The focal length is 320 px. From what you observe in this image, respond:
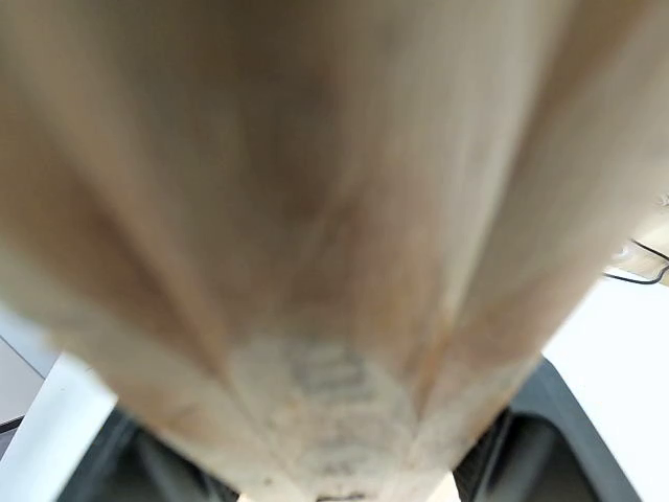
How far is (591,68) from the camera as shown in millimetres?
34

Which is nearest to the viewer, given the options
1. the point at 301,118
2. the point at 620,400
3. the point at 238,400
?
the point at 301,118

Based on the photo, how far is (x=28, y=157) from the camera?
0.127 feet

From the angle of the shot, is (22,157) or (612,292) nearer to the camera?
(22,157)

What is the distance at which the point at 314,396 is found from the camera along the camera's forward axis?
0.181 ft

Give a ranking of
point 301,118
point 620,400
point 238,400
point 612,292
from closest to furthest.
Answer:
point 301,118, point 238,400, point 620,400, point 612,292

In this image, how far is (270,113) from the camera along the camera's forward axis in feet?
0.110

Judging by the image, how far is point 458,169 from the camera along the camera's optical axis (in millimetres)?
35

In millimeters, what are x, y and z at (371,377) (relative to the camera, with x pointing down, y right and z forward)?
(20, 5, 53)

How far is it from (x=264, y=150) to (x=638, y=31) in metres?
0.043

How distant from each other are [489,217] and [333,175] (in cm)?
1.8

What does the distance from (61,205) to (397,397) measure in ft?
0.184

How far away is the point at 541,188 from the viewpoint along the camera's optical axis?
0.117 feet

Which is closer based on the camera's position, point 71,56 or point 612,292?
point 71,56

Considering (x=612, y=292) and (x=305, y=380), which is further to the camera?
(x=612, y=292)

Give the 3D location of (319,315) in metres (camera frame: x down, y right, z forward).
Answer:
(0.007, -0.003, 0.041)

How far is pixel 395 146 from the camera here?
1.34 inches

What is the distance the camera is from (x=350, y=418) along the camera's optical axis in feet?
0.189

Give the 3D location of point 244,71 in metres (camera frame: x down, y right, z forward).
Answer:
(-0.020, -0.010, 0.034)

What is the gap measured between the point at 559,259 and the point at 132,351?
5.7 cm

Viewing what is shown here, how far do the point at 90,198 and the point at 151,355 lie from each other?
0.021m

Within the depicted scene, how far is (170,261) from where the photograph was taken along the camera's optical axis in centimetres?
3.8

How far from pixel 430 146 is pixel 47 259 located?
0.174 ft
